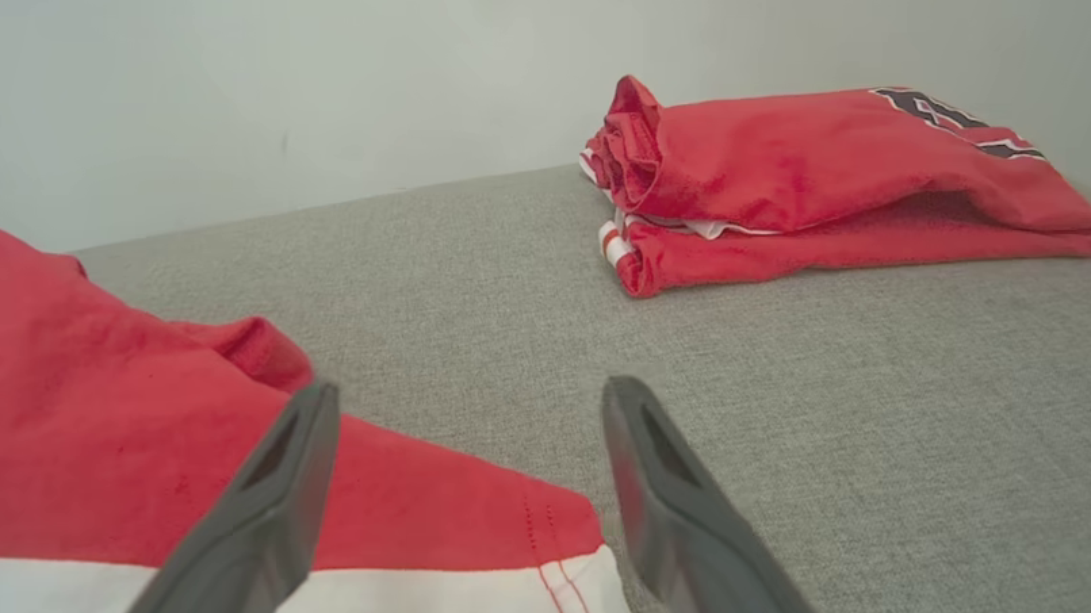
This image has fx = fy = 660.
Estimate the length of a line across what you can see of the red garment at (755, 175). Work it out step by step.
Physical size ≈ 20.5 cm
Edges: (602, 189), (1037, 150)
Apparent size = √((1037 - 602)² + (189 - 150)²) = 437 px
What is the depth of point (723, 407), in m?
0.217
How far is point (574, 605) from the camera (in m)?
0.152
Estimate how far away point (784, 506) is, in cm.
18.5
